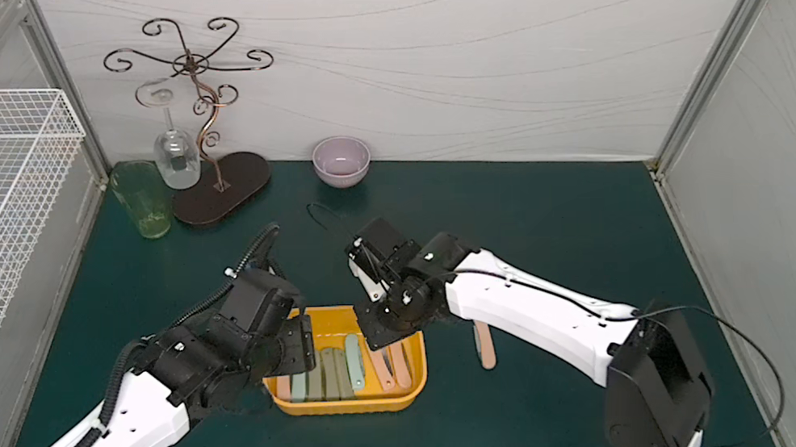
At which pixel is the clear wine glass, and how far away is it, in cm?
(184, 170), 94.3 cm
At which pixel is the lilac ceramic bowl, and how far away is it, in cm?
(339, 163), 120.8 cm
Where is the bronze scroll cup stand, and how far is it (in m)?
(224, 190), 1.179 m
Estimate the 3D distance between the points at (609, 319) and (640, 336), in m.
0.039
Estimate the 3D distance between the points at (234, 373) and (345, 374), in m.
0.408
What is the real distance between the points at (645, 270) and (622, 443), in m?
0.646
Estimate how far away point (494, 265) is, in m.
0.608
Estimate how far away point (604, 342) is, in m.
0.509
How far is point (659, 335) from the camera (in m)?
0.532
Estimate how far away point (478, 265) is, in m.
0.614
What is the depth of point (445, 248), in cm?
64.7
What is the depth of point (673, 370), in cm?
53.5
